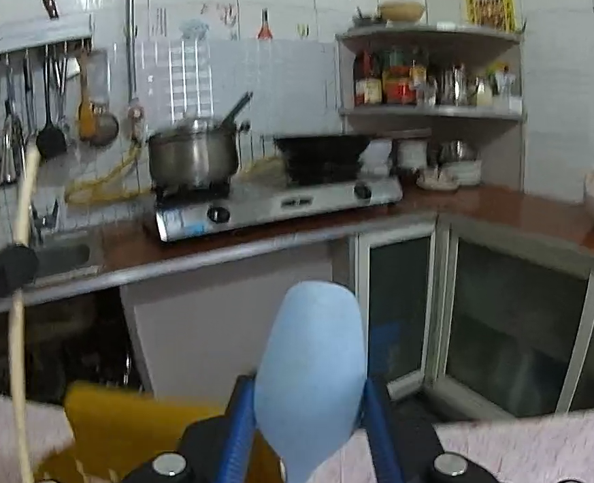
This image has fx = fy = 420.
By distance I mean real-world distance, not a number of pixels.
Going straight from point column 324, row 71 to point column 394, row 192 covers 686 mm.
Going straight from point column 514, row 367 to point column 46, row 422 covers 1179 mm.
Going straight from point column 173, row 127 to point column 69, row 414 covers 949 mm.
